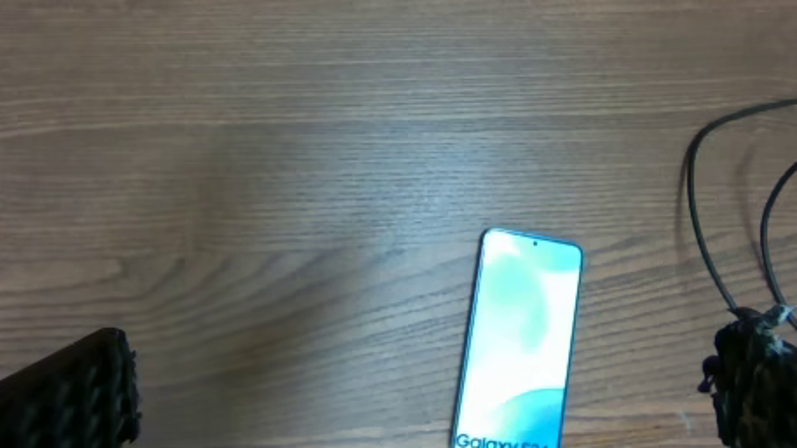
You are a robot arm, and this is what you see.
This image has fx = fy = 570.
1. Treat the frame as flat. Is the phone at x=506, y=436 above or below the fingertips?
The phone at x=506, y=436 appears below the fingertips in the frame.
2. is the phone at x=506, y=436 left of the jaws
No
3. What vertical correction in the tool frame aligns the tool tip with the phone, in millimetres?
Should be 265 millimetres down.
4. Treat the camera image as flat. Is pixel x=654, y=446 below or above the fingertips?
In the camera image, pixel x=654, y=446 is below the fingertips.
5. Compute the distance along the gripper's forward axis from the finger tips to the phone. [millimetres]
About 190 millimetres along the axis.
